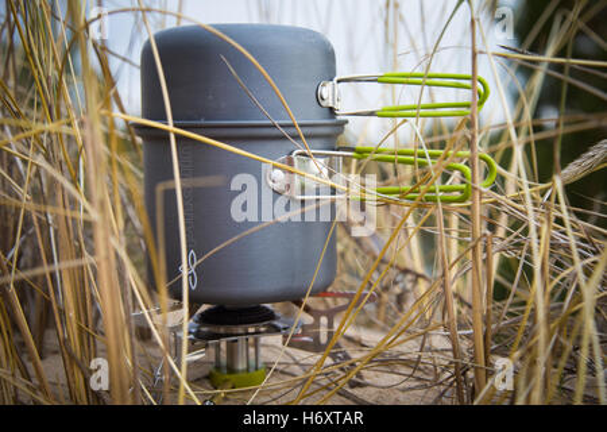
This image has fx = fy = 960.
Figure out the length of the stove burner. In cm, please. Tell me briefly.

Around 5.5 cm long.

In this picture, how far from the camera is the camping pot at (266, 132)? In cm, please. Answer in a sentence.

The camping pot at (266, 132) sits about 59.6 cm away.

